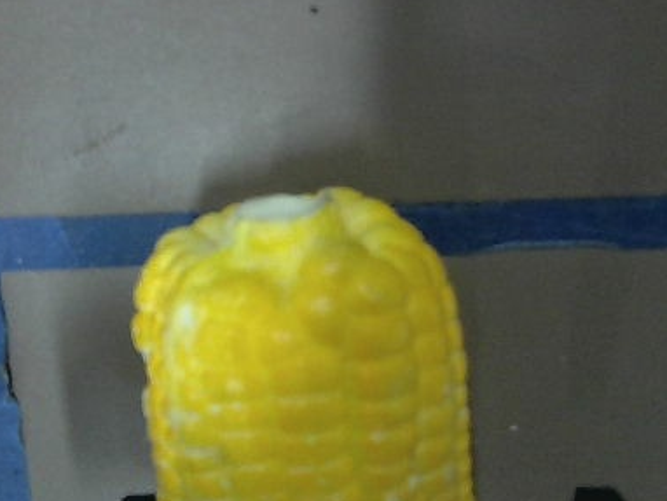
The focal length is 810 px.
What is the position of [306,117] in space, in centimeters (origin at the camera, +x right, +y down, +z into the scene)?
(-0.5, -2.4, 14.8)

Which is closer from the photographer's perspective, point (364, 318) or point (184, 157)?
point (364, 318)

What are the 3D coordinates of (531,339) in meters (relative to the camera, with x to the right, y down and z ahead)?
(0.039, 0.018, 0.162)

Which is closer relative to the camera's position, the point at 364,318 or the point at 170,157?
the point at 364,318

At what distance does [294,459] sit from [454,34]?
0.08 metres

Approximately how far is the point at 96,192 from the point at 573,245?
91mm

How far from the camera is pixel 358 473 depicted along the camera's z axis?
120mm

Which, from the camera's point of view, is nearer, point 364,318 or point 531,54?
point 364,318

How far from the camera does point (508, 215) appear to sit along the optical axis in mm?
155

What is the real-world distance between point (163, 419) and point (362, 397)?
30 mm

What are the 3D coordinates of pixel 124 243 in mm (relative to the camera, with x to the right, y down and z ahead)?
(-40, -1, 154)

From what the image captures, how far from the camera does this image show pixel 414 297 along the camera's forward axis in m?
0.12

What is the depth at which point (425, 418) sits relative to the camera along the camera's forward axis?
0.403 feet

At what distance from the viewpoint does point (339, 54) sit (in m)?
0.14

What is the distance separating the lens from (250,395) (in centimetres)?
11.4

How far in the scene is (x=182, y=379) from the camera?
0.12 metres

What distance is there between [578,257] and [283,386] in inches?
2.82

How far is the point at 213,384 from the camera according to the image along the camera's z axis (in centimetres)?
11.5

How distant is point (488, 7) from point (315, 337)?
0.230 ft

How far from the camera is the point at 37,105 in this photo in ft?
0.48
